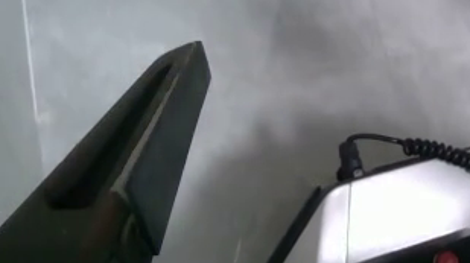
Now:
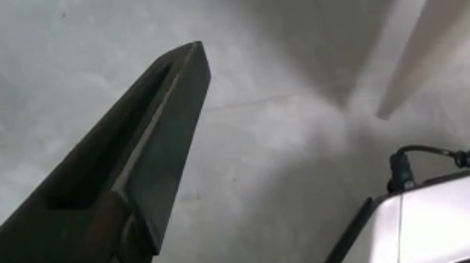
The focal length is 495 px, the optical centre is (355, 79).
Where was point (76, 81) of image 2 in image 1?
[137, 50]
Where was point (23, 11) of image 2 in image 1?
out of view
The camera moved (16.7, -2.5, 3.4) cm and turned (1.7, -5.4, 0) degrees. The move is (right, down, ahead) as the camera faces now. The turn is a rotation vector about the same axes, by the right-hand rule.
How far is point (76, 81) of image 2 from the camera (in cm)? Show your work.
Same point in image 1: (137, 50)
Lens distortion: small
Without the rotation = (137, 50) rotated by (-1.7, 5.4, 0) degrees = (191, 65)
Shift in x = 191 - 76 = 115 px
Pixels from centre = 191 - 355 = -164 px
Depth = (focal length * move right - pixels from centre * move ahead) / shift = (495 * 16.7 - (-164) * 3.4) / 115 = (8266.5 - (-557.6)) / 115 = 8824.1 / 115 = 76.7 cm
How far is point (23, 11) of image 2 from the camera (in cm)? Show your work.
Same point in image 1: out of view, so can't triangulate
Estimated depth ≈ 77.5 cm
